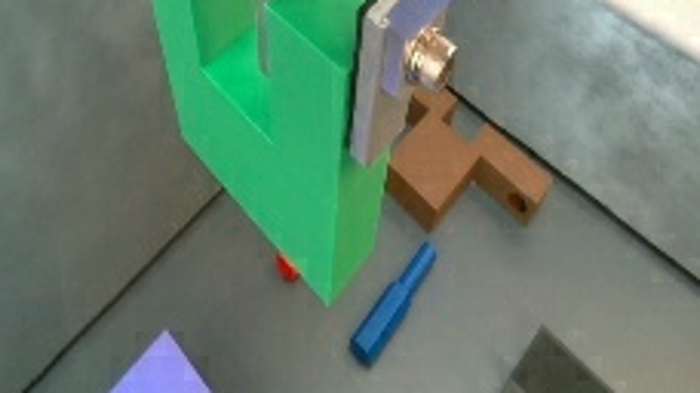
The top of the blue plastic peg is 2 centimetres above the table.
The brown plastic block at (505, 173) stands 3 centimetres high.
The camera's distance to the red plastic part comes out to 42 centimetres.
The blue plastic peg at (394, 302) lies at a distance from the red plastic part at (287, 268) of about 9 centimetres.
